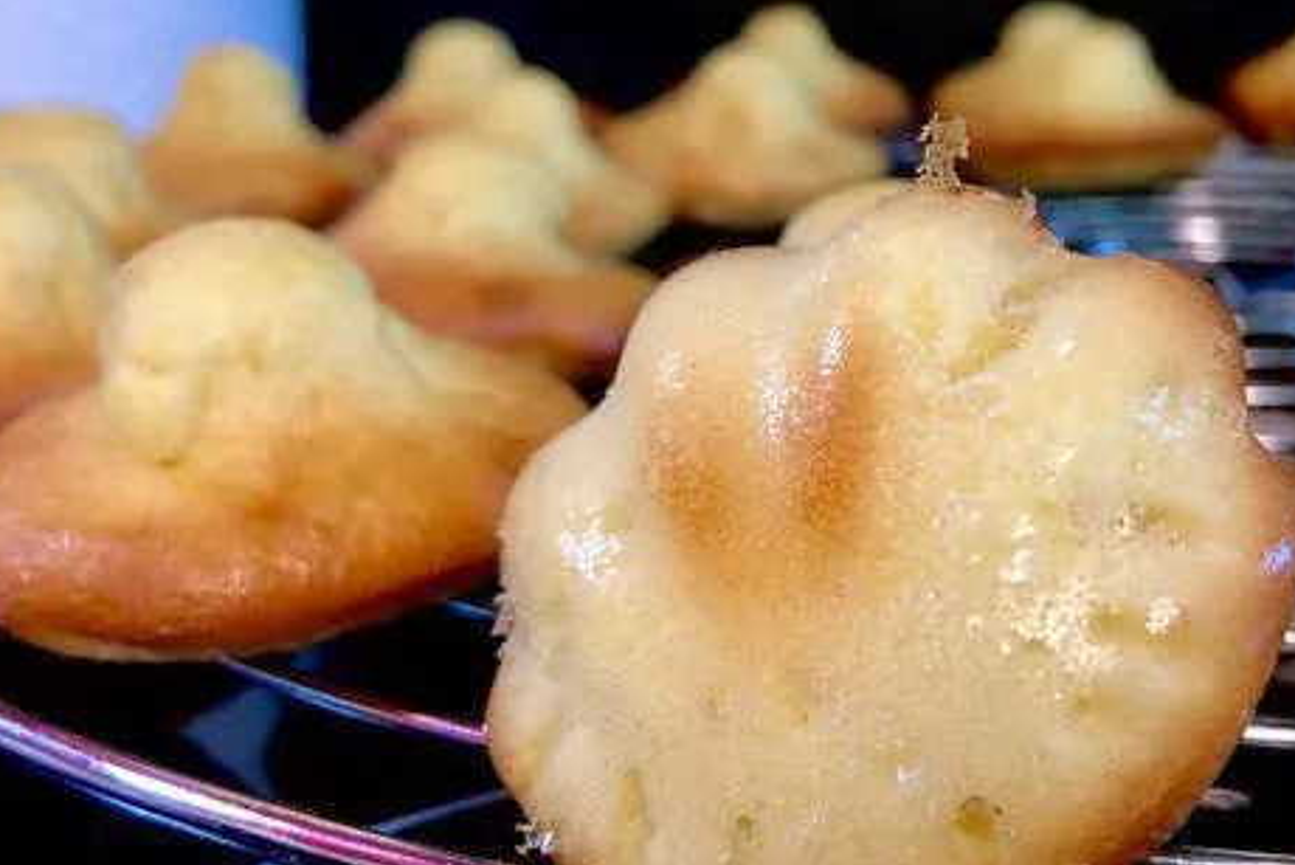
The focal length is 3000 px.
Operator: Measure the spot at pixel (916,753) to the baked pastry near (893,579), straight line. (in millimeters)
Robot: Somewhere around 13 millimetres.
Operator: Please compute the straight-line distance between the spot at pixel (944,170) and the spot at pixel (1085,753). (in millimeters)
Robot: 49 millimetres
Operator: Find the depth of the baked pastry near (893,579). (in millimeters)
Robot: It's about 228 millimetres away.
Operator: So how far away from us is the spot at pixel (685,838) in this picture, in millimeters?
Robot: I'd estimate 228 millimetres.
